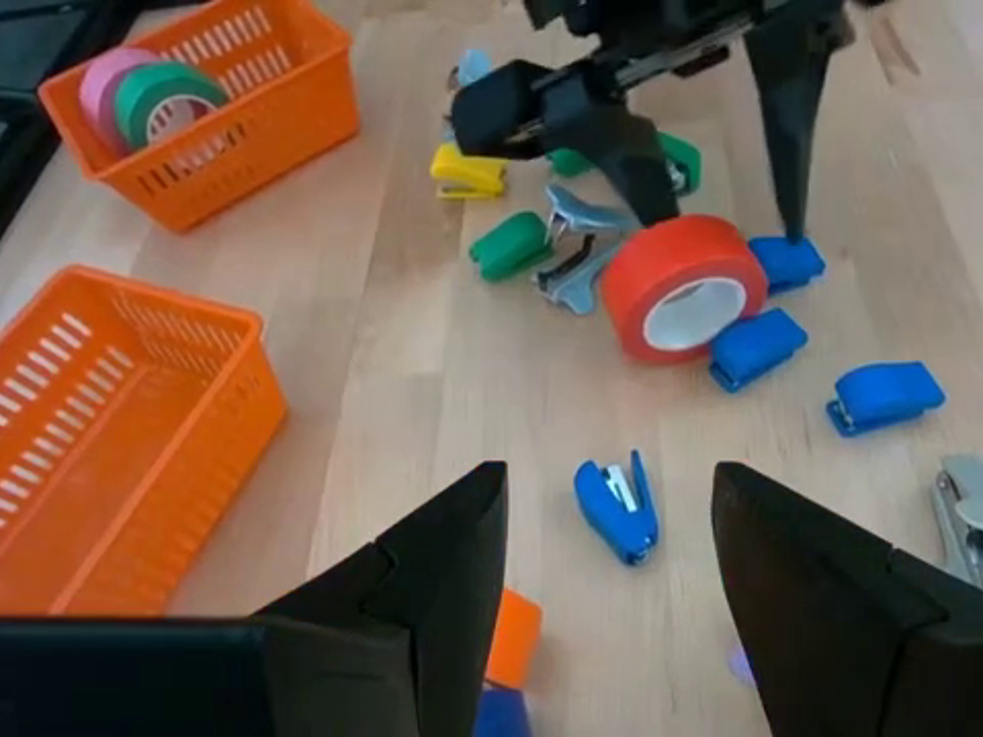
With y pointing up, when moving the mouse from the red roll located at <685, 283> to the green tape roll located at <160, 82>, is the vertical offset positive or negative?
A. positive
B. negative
A.

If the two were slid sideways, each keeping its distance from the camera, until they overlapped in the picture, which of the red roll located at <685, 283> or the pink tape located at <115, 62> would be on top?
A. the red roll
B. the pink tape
A.

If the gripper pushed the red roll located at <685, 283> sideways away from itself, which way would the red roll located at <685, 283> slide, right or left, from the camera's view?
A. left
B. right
B.

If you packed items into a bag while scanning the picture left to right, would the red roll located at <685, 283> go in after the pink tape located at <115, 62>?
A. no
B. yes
B.

